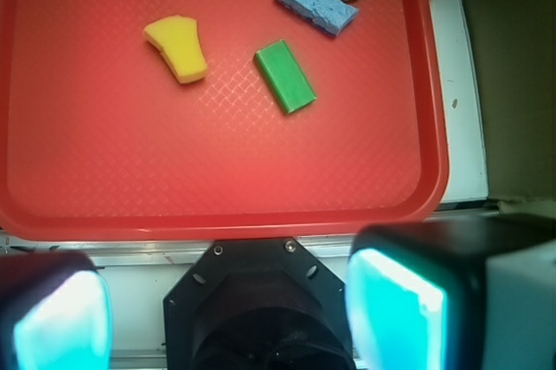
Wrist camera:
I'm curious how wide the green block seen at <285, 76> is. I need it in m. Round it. My estimate is 0.03m.
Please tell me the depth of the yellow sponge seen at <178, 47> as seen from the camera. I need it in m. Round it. Roughly 0.29m from the viewpoint.
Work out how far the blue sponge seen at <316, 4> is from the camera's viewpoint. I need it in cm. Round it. Somewhere near 30cm.
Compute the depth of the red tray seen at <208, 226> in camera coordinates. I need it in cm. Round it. The camera is 27cm from the red tray seen at <208, 226>.
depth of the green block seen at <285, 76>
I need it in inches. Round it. Looks like 11in.
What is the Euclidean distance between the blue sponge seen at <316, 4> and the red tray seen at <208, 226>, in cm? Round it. Approximately 22cm.
